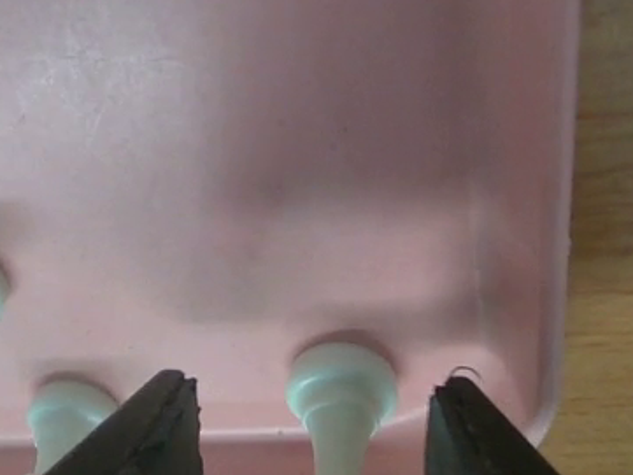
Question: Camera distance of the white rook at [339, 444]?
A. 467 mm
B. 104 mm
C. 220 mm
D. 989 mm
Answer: B.

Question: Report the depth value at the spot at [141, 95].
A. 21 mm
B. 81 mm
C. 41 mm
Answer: B.

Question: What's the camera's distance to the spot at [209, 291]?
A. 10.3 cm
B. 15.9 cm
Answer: A.

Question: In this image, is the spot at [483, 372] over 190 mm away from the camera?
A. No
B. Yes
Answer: A.

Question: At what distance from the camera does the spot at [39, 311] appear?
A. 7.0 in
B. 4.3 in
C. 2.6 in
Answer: B.

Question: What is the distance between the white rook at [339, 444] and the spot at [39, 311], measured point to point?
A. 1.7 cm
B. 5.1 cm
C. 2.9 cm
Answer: B.

